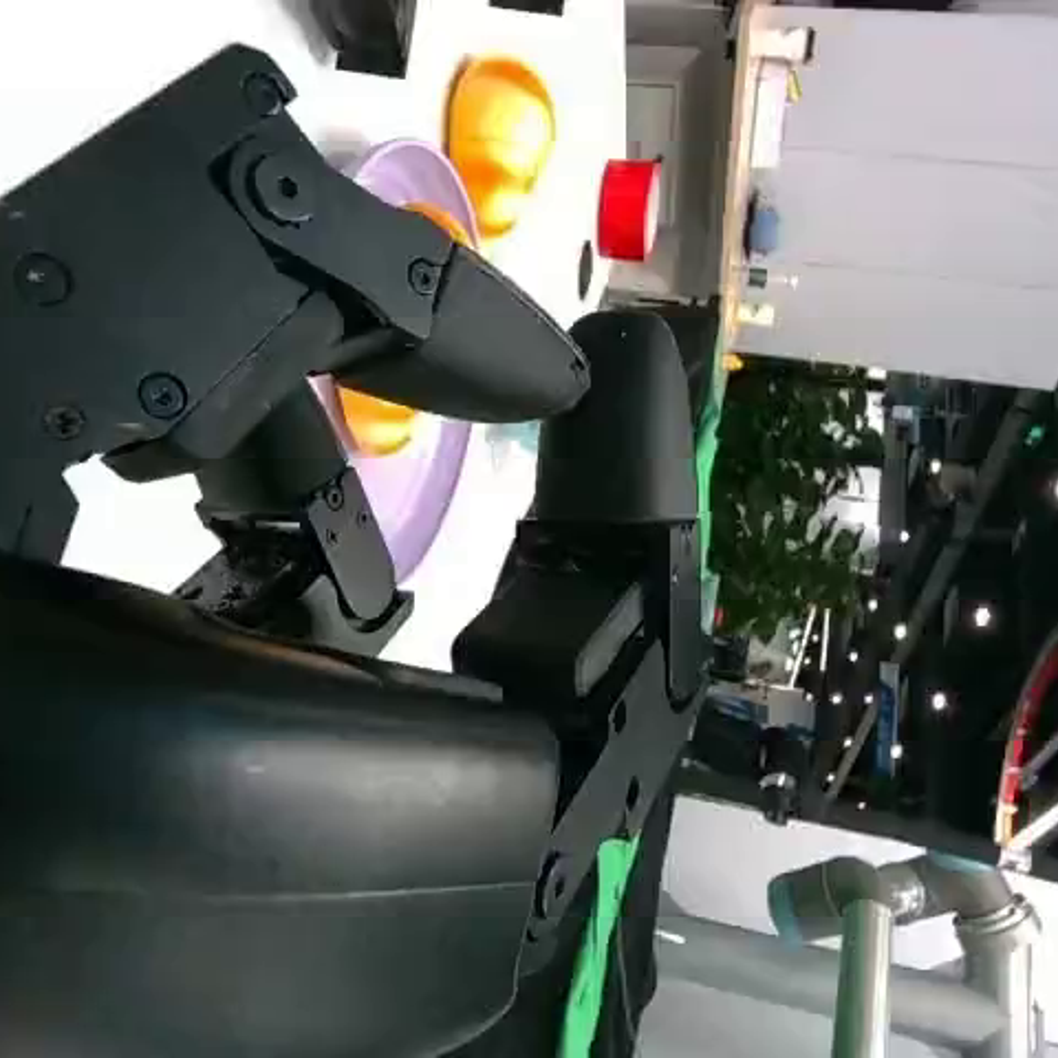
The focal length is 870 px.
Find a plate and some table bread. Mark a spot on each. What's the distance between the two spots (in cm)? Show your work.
Plate: pixel (419, 497), depth ≈ 44.9 cm
Table bread: pixel (499, 113), depth ≈ 44.2 cm
Gap in the image plane ≈ 20.2 cm
Depth gap = 44.9 - 44.2 = 0.7 cm
Total distance = √(gap in the image plane² + depth gap²) = √(20.2² + 0.7²) = 20.2 cm
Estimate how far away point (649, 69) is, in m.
2.087
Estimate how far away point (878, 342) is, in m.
2.593
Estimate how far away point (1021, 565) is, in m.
4.815
